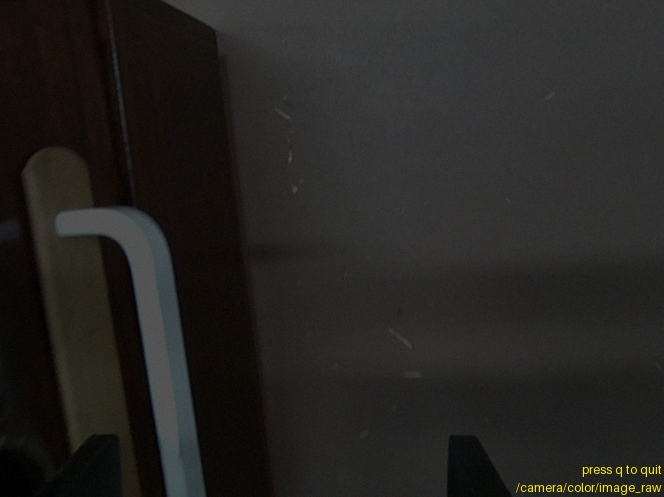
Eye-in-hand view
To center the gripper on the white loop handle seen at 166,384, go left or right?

left

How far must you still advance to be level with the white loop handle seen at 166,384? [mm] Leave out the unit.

11

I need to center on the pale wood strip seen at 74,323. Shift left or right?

left

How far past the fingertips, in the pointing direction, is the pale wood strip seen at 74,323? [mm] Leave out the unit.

10

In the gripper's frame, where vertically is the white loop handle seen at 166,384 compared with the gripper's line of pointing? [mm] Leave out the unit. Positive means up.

+18

